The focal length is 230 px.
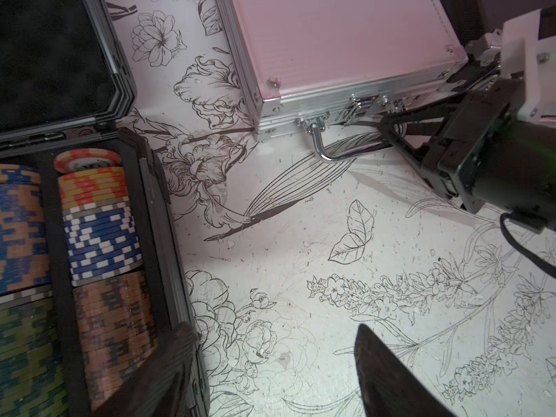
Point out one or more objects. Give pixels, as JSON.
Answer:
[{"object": "big grey case", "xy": [165, 223]}]

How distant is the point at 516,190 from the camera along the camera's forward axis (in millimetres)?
155

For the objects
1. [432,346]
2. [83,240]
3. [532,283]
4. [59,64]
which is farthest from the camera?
[532,283]

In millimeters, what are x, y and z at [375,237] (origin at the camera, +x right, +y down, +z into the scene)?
(98, 27, 239)

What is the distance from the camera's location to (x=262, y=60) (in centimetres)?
18.4

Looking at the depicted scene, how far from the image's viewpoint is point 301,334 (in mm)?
210

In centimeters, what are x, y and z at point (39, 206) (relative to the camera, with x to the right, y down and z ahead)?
(-15.5, -0.1, 14.9)

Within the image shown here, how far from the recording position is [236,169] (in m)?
0.229

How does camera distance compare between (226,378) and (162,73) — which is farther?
(162,73)

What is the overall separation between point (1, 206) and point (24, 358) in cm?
8.1

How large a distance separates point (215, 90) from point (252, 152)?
2.91 inches

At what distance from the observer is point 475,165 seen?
167 millimetres

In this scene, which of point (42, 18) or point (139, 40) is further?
point (139, 40)

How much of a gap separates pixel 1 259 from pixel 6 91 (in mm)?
113

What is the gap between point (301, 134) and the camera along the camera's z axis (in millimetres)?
248

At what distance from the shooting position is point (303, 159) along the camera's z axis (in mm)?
243

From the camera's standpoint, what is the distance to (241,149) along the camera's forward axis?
0.234 meters

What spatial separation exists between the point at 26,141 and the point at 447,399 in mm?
392
